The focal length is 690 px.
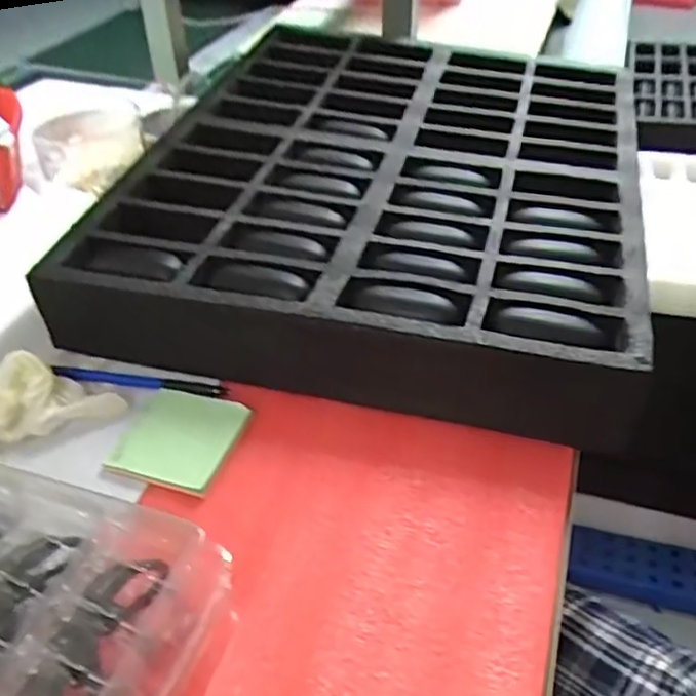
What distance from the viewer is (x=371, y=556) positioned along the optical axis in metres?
0.412

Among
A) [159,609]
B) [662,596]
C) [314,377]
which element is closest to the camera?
[159,609]

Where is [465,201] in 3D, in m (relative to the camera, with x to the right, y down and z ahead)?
(0.103, -0.129, 0.606)

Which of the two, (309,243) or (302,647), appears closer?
(302,647)

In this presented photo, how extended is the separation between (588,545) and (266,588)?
3.164ft

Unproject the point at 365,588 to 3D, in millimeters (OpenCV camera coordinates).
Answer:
(10, 138, 395)

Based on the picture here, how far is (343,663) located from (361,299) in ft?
0.787

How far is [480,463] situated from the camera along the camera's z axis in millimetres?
463

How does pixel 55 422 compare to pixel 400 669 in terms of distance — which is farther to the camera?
pixel 55 422

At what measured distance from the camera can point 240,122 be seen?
0.734 metres

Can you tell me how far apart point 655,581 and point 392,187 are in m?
0.906

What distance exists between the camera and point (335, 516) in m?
0.433

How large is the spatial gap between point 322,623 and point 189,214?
356mm

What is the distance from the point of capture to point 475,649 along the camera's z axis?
14.41 inches

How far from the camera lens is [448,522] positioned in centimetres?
42.9

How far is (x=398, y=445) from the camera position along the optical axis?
0.475 m

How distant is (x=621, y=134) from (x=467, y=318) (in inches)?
14.45

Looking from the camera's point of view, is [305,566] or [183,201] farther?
[183,201]

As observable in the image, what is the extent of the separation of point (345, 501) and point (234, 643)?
11.1 centimetres

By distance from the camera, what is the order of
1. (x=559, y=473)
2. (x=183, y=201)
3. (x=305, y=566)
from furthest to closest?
1. (x=183, y=201)
2. (x=559, y=473)
3. (x=305, y=566)

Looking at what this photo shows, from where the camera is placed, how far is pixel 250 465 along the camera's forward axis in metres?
0.467

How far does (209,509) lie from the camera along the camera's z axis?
0.437 meters

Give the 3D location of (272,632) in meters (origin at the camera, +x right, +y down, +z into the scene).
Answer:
(-0.041, 0.155, 0.375)
